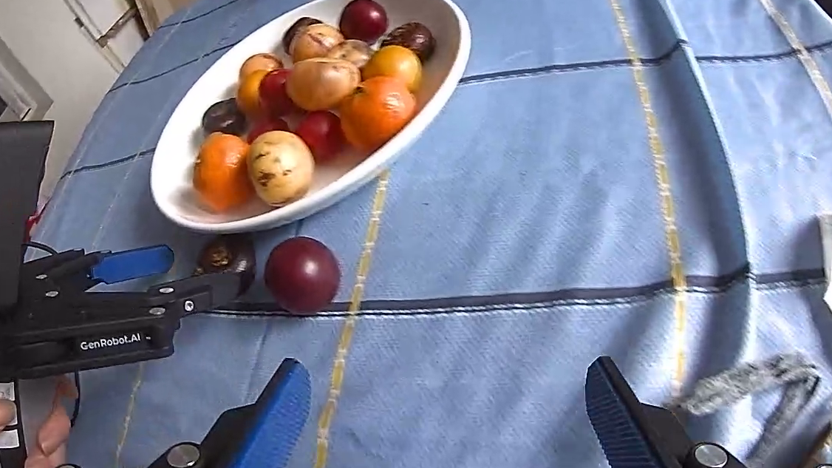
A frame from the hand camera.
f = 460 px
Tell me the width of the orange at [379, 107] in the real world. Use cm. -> About 4.5 cm, judging by the image.
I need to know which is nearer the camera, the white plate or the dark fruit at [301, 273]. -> The dark fruit is the nearer one.
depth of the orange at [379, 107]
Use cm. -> Estimated at 23.5 cm.
